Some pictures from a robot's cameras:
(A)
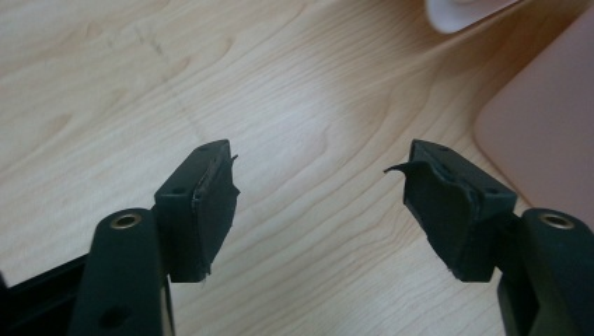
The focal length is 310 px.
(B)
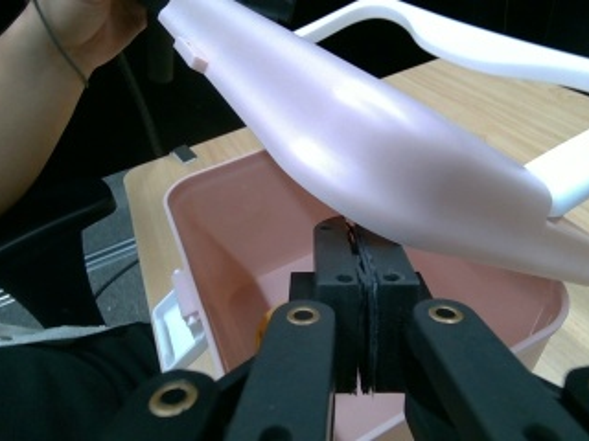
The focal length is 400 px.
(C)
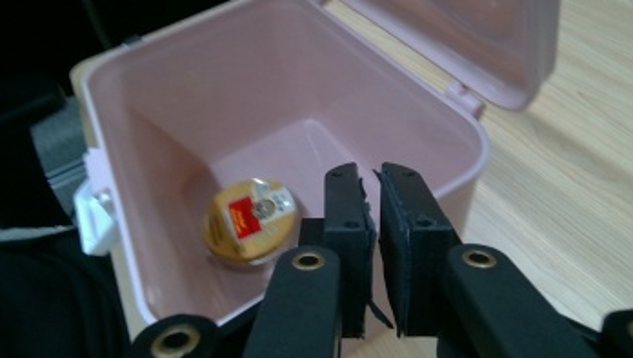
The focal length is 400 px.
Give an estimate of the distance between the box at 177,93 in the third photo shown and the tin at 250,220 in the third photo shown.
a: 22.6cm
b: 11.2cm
b
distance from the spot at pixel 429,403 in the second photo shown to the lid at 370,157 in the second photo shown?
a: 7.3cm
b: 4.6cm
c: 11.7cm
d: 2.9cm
b
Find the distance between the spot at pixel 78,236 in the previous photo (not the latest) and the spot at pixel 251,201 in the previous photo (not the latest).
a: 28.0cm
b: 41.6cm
a
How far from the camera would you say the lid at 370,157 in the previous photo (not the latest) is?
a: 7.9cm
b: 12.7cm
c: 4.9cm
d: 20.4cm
a
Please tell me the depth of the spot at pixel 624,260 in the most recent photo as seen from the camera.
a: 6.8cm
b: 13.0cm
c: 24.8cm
c
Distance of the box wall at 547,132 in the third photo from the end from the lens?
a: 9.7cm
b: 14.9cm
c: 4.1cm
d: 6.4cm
b
